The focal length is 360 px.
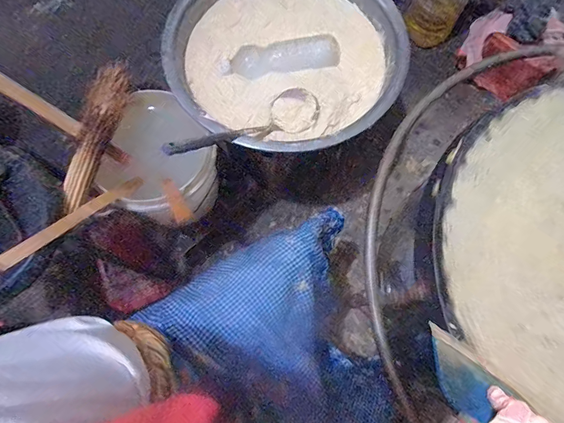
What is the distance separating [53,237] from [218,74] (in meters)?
0.50

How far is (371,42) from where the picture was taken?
850mm

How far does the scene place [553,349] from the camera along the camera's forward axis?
0.47m

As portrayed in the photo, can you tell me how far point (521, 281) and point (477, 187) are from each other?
14.5cm

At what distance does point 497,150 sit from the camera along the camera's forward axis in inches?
21.55

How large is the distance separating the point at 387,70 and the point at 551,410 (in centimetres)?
70.1

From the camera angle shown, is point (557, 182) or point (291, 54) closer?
point (557, 182)

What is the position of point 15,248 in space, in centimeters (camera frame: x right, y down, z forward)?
(-37.0, 5.1, 49.4)

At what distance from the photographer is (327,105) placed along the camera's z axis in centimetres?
81.2

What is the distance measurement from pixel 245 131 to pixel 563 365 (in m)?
0.64

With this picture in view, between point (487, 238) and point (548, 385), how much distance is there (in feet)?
0.65

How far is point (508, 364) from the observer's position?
1.506ft

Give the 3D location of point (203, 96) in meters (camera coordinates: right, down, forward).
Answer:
(-0.177, -0.257, 0.796)

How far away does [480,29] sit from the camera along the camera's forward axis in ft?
3.59

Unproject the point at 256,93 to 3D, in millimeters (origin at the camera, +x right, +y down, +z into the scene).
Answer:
(-59, -273, 822)

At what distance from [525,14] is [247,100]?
875mm

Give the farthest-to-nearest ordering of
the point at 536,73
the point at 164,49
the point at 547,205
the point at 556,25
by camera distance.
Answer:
1. the point at 556,25
2. the point at 164,49
3. the point at 536,73
4. the point at 547,205

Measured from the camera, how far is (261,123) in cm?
79.8

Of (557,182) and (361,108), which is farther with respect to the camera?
(361,108)

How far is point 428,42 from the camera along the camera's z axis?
1.23m

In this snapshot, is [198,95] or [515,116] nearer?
[515,116]

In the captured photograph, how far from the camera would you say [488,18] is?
3.525 ft

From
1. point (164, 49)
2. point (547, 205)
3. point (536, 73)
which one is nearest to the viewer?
point (547, 205)
